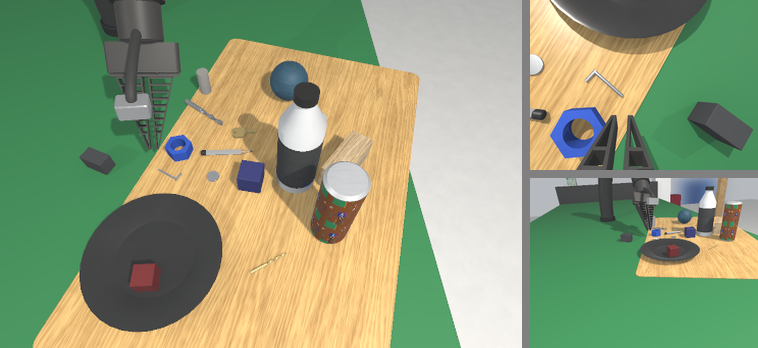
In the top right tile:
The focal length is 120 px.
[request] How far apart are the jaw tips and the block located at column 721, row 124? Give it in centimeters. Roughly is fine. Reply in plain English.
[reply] Estimated at 9 centimetres.
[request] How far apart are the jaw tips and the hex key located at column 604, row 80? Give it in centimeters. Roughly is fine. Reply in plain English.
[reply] Estimated at 5 centimetres.
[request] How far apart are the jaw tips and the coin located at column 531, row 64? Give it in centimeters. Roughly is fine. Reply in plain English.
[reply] Estimated at 10 centimetres.
